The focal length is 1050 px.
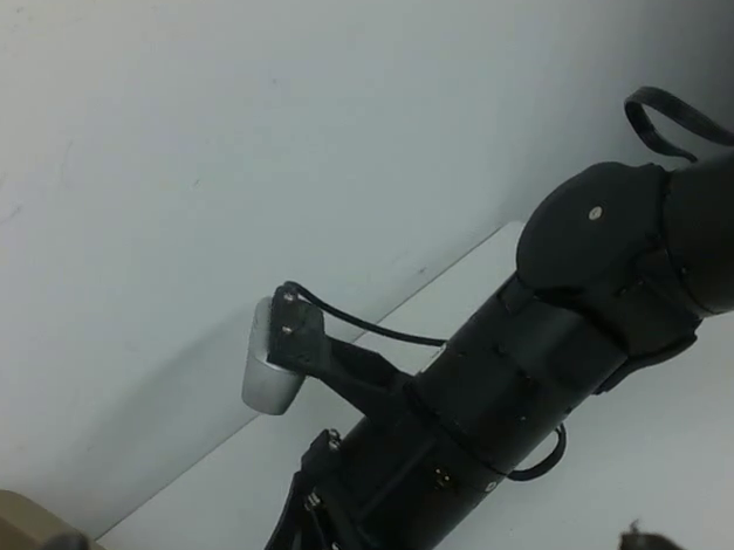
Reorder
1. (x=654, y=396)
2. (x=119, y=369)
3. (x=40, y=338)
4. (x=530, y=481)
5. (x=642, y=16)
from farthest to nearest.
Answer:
(x=642, y=16) > (x=654, y=396) > (x=530, y=481) > (x=119, y=369) > (x=40, y=338)

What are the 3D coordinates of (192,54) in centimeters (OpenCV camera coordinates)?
(-8.1, -10.2, 49.4)

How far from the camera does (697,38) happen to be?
3.340 ft

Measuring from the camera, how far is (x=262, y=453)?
617mm

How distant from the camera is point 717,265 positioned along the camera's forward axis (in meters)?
0.394

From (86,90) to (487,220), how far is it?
1.342 ft

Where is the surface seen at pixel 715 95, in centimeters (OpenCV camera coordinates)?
(35.9, -18.4, 112.3)

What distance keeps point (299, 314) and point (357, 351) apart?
0.099 feet

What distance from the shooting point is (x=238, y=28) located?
513mm

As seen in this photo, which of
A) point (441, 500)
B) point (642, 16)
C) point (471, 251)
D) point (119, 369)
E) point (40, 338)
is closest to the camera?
point (441, 500)

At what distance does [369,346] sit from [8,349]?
0.953 ft

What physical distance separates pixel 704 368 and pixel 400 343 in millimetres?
202

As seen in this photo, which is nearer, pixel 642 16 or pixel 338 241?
pixel 338 241

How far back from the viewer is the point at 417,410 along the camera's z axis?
43.1 centimetres

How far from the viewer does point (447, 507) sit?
17.05 inches

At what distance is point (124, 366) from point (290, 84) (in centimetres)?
17.0

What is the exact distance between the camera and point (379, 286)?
0.709m

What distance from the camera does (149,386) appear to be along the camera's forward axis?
551 millimetres

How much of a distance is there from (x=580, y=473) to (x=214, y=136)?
11.27 inches

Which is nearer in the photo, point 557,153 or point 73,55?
point 73,55

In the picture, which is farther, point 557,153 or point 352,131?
point 557,153

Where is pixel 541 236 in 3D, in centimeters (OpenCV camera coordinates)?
(7.1, -1.5, 43.6)

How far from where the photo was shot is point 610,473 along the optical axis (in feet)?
2.024
